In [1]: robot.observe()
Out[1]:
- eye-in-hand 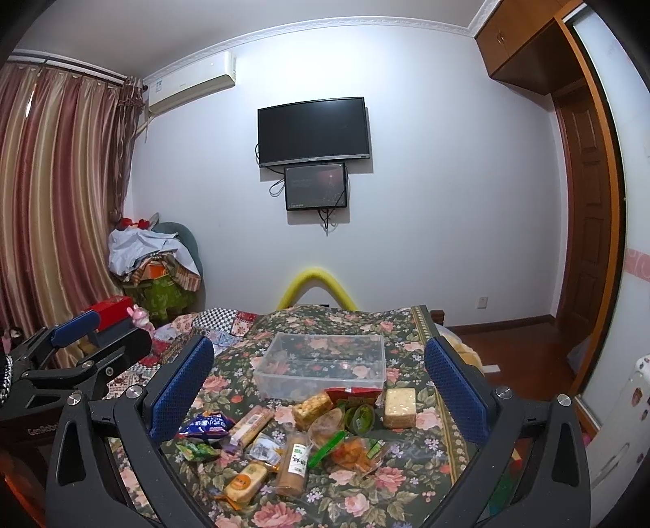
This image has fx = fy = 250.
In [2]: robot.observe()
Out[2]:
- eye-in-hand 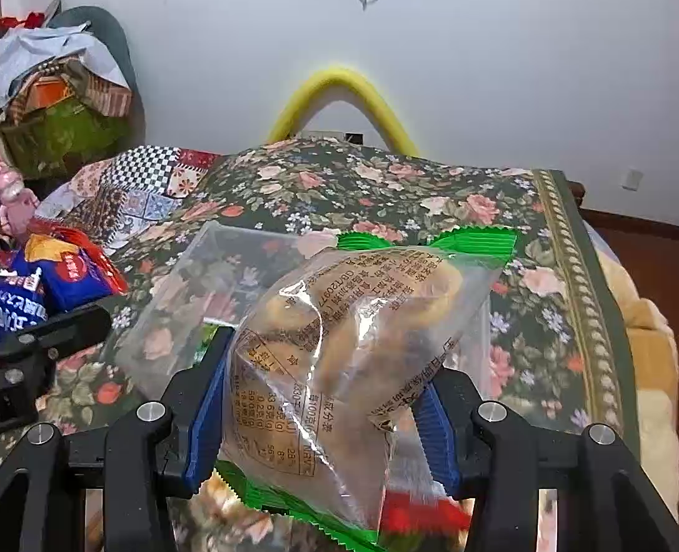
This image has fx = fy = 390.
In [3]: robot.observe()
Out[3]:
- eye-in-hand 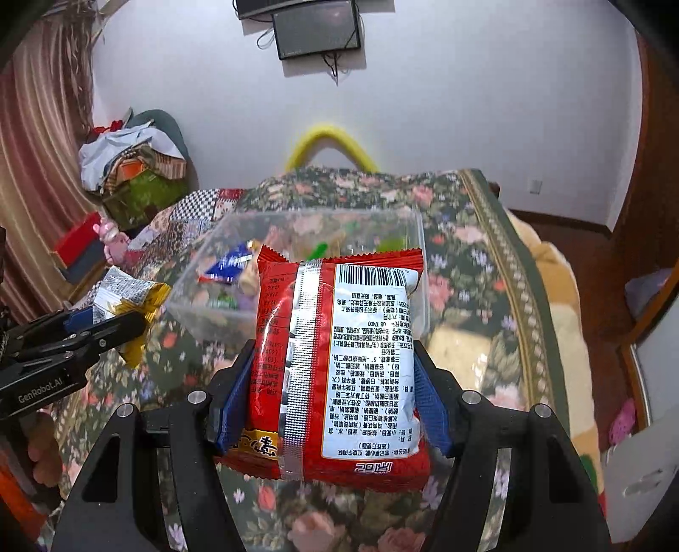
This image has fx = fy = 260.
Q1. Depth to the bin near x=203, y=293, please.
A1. 0.29 metres

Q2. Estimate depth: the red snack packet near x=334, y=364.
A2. 0.09 metres

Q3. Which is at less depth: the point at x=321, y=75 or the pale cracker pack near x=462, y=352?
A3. The pale cracker pack near x=462, y=352

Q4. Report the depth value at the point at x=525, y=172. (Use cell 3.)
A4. 1.13 metres

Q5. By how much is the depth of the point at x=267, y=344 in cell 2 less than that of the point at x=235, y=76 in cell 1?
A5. 1.34 metres

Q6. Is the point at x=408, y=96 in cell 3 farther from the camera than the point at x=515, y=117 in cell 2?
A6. No

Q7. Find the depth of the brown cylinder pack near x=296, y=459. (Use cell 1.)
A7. 0.28 metres

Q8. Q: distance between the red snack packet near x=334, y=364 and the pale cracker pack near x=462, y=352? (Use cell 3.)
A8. 0.15 metres

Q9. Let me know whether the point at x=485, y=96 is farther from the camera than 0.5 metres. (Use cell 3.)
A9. Yes

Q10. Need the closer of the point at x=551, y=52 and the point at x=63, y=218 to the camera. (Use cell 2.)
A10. The point at x=63, y=218

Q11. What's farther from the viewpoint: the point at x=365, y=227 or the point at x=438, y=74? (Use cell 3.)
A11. The point at x=438, y=74

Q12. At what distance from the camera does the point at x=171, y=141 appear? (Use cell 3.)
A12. 1.17 metres

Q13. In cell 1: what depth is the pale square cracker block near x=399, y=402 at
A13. 0.38 metres

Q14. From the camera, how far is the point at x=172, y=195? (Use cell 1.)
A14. 1.74 metres

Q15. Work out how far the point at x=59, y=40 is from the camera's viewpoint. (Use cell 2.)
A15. 1.02 metres

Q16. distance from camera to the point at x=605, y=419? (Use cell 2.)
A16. 0.25 metres

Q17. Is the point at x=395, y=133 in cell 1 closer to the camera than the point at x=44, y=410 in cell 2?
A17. No

